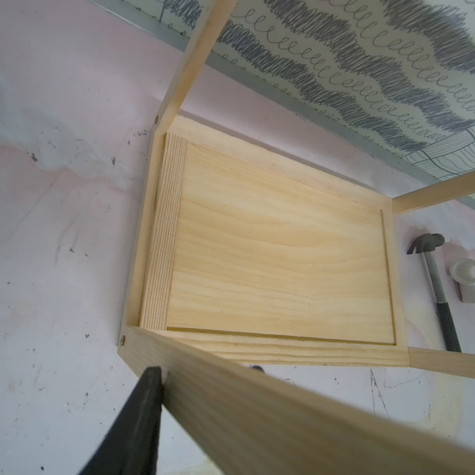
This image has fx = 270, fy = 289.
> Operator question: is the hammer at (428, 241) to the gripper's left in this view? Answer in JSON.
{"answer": false}
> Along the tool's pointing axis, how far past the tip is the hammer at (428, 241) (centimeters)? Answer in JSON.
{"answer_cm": 25.4}
